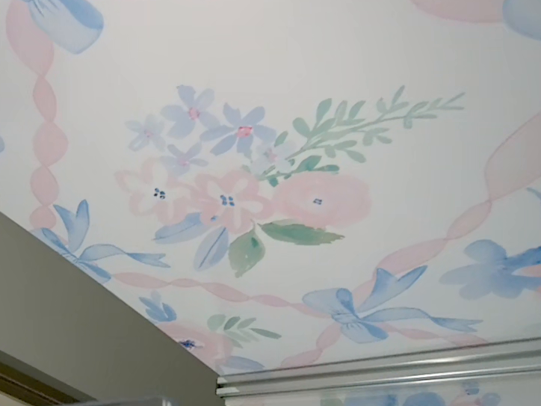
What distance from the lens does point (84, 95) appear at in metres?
0.458

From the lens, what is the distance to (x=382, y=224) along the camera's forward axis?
0.589 m

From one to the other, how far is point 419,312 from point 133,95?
45.4 centimetres

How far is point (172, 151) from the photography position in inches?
20.17

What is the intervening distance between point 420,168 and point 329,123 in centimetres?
9.8

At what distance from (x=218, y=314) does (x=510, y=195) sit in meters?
0.385

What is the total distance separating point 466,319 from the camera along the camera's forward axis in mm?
715

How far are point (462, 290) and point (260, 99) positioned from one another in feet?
1.158

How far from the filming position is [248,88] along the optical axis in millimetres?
457

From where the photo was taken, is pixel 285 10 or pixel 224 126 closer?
pixel 285 10

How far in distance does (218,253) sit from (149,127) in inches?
8.01

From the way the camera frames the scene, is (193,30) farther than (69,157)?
No

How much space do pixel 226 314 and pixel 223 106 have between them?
1.210ft

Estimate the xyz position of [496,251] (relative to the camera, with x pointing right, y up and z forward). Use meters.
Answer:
(0.219, -0.052, 0.613)

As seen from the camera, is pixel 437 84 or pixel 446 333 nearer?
pixel 437 84

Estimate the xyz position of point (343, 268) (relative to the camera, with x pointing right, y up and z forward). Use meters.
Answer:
(0.078, -0.076, 0.652)

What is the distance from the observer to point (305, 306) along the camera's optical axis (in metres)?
0.720

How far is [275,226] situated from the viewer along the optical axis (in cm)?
59.9

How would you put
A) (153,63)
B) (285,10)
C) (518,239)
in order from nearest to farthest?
(285,10)
(153,63)
(518,239)

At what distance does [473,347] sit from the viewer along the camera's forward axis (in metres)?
0.764

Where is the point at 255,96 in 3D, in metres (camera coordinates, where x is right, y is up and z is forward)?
(-0.018, 0.085, 0.464)

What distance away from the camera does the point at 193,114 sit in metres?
0.478

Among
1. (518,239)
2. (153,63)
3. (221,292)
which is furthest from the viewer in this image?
(221,292)
